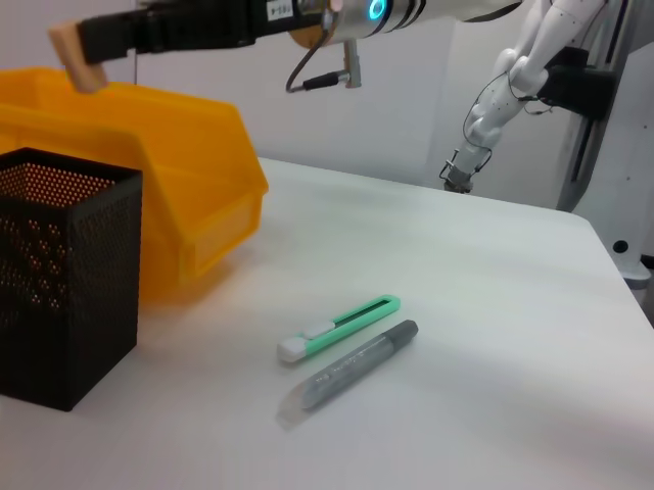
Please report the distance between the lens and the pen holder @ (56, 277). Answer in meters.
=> Approx. 0.287 m
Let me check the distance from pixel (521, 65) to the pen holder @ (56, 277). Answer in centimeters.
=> Approx. 172.9 cm
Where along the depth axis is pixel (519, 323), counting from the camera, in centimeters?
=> Approx. 47.0 cm
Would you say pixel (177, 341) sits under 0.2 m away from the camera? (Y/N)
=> N
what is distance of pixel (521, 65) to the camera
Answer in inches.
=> Approx. 70.1 in
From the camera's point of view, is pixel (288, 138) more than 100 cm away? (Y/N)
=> N
